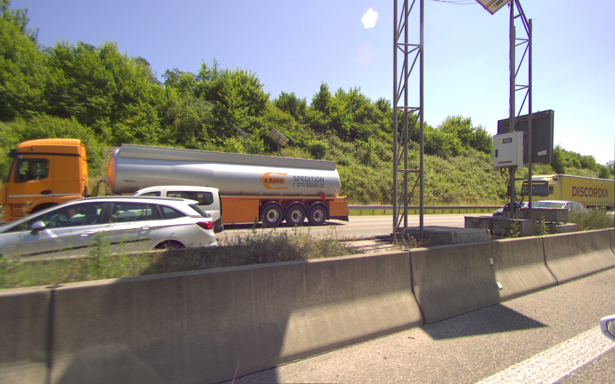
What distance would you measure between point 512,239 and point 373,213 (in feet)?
67.6

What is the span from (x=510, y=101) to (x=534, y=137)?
4.25 ft

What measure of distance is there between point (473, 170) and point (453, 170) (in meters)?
5.97

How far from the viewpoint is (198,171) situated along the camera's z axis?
13.7m

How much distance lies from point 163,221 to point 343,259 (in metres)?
4.13

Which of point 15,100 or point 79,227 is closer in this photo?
point 79,227

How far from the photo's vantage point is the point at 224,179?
14223mm

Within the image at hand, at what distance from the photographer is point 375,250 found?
4.08 meters

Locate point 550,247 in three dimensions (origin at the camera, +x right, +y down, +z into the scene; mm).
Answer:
(4599, 978, 6028)

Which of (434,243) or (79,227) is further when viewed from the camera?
(79,227)

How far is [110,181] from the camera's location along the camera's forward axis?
12795mm

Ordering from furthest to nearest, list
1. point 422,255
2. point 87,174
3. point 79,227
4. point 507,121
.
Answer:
point 87,174, point 507,121, point 79,227, point 422,255

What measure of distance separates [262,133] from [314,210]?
19926 mm

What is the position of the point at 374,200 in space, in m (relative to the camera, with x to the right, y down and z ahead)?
(6.46, 0.62, 31.36)

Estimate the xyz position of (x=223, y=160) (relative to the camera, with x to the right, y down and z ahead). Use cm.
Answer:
(-398, -150, 1450)

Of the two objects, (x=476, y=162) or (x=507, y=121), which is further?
(x=476, y=162)

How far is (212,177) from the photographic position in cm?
1395

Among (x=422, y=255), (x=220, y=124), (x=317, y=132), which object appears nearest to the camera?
(x=422, y=255)

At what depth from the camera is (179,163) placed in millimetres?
13414

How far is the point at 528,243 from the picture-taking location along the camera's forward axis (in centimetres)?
553

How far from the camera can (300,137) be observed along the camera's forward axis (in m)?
36.9

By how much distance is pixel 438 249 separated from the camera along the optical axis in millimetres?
4277

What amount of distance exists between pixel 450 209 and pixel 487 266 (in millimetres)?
30551
